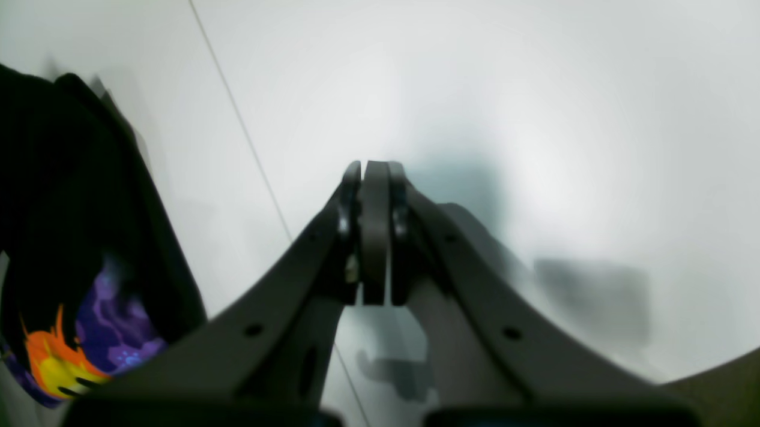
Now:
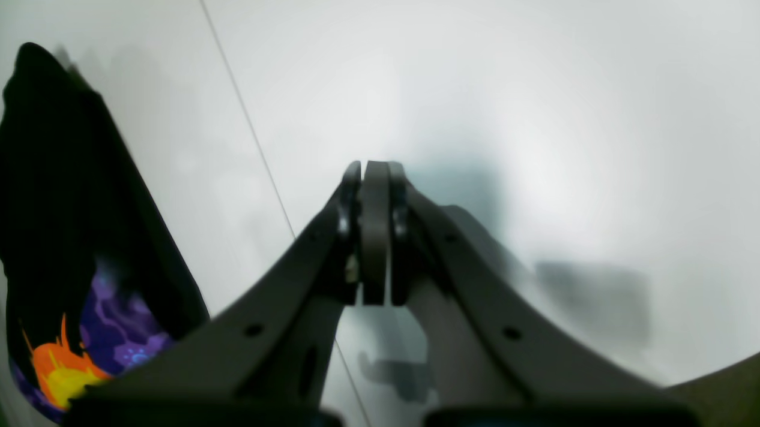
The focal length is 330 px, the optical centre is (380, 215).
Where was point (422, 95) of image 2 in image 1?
[416, 93]
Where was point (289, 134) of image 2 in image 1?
[282, 135]
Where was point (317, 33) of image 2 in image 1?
[309, 32]
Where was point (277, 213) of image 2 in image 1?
[272, 214]
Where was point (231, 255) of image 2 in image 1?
[227, 257]
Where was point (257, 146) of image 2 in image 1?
[251, 147]
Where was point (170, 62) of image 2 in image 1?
[161, 63]
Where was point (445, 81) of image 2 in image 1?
[438, 79]
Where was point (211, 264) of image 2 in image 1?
[208, 267]
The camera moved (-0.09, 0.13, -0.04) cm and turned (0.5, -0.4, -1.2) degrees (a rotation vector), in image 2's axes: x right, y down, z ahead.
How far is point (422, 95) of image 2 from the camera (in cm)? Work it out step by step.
In image 1: (416, 93)
Lens distortion: small
With the camera's turn undone = (416, 93) rotated by (-0.5, 0.4, 1.2) degrees = (421, 97)
Parallax in y = 97 - 95 = 2 px, too small to triangulate
Estimated depth: about 16.4 cm
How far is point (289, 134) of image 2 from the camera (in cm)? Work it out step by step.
In image 1: (282, 135)
Lens distortion: small
With the camera's turn undone = (282, 135) rotated by (-0.5, 0.4, 1.2) degrees = (286, 136)
Parallax in x = 286 - 289 = -3 px, too small to triangulate
Estimated depth: about 19.2 cm
